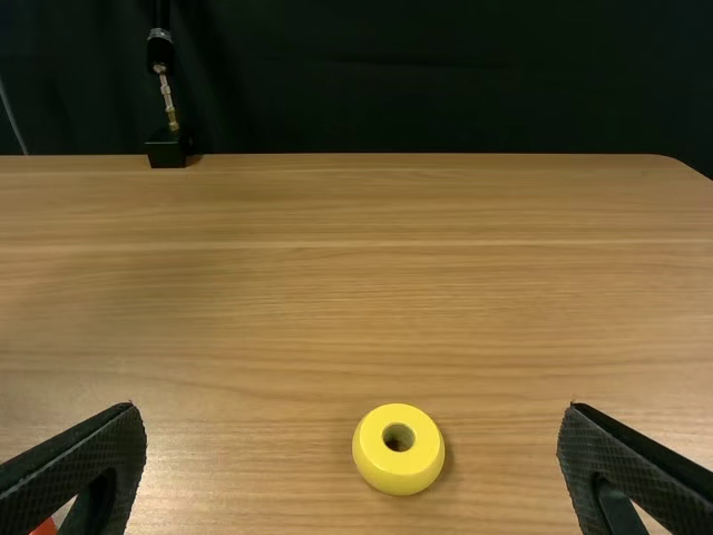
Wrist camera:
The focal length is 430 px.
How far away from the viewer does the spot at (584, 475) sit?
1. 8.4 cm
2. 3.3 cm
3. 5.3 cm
1
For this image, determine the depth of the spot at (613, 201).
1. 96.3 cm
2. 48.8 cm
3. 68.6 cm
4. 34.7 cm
2
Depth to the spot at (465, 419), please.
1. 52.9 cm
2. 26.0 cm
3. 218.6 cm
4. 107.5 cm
2
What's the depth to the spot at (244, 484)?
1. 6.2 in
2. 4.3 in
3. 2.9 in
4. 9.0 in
4
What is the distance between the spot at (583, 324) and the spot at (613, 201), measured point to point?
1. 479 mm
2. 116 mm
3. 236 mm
3
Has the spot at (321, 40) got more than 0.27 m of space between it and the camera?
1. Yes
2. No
1
